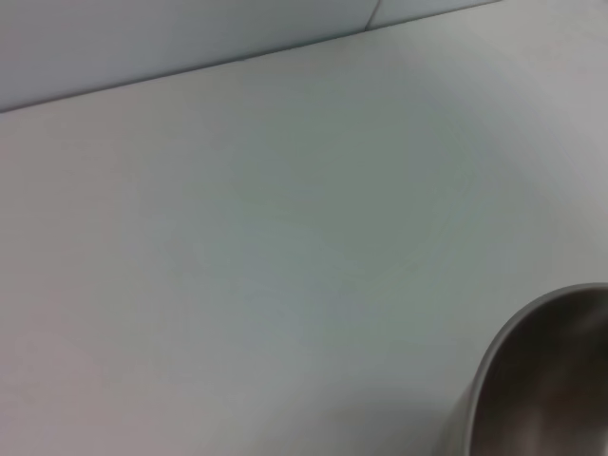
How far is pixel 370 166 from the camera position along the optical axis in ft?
1.222

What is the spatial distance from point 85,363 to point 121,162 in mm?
114

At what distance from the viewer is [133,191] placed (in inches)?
11.97

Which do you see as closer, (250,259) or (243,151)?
(250,259)

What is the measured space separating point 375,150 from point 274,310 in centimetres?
14.7

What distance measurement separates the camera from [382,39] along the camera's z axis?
18.14 inches

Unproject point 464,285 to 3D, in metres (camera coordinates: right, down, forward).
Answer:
(0.097, 0.032, 0.338)

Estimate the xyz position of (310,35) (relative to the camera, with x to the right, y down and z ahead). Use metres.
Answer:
(0.009, -0.143, 0.428)

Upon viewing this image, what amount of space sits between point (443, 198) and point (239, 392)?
0.193m

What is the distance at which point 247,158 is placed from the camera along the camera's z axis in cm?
34.3

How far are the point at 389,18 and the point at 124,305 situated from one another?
335 mm

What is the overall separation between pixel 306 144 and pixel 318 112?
0.110ft

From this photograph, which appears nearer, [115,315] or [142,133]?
[115,315]

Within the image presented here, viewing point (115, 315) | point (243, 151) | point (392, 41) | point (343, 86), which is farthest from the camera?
point (392, 41)

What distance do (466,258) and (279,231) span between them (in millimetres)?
118

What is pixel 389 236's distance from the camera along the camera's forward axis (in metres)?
0.343

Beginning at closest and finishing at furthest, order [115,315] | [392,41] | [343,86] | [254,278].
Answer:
[115,315], [254,278], [343,86], [392,41]

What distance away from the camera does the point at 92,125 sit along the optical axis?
32.0 centimetres

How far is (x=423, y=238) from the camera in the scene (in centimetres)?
35.0

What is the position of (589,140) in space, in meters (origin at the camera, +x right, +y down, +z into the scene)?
(0.237, -0.073, 0.474)

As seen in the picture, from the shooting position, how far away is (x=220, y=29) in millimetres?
364

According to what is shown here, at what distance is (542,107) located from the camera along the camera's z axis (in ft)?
1.578

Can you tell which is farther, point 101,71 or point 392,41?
point 392,41
